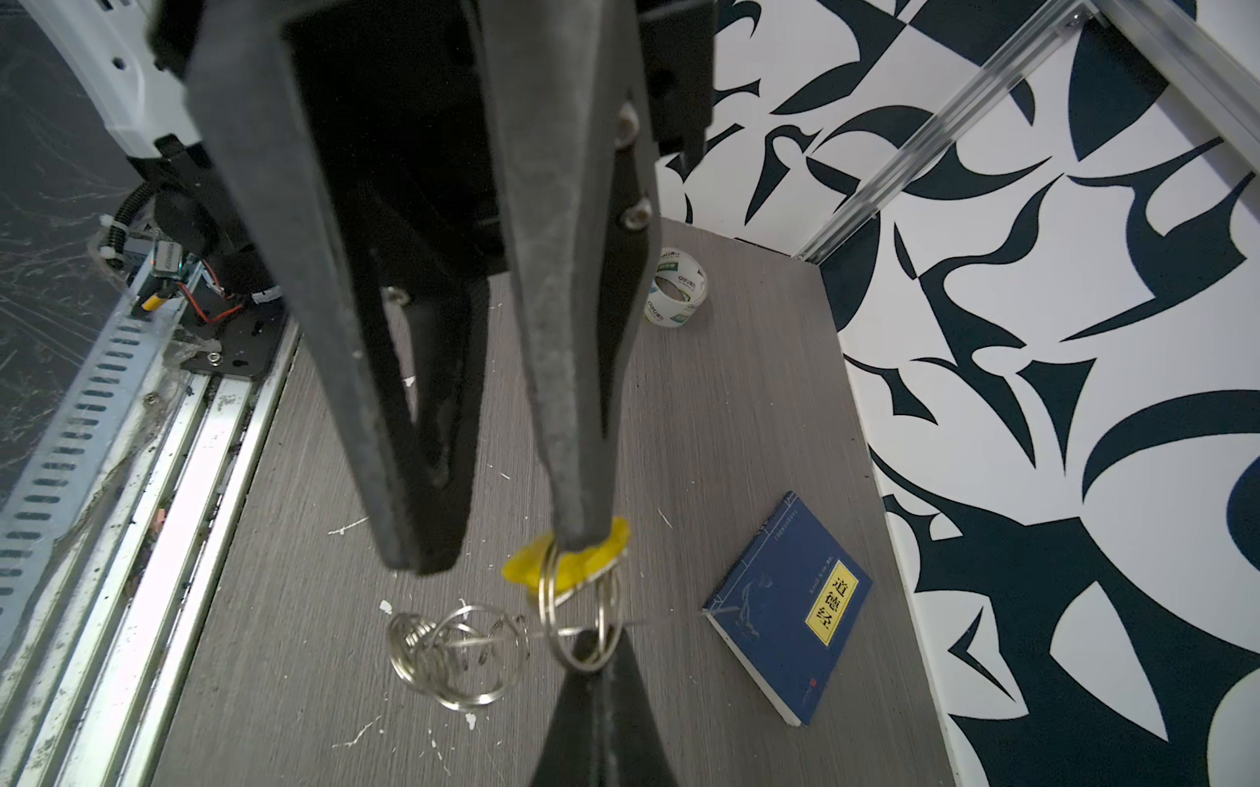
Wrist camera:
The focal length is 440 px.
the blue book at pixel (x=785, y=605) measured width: 140 mm
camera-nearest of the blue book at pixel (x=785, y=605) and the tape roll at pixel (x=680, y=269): the blue book
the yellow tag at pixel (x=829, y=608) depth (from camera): 479 mm
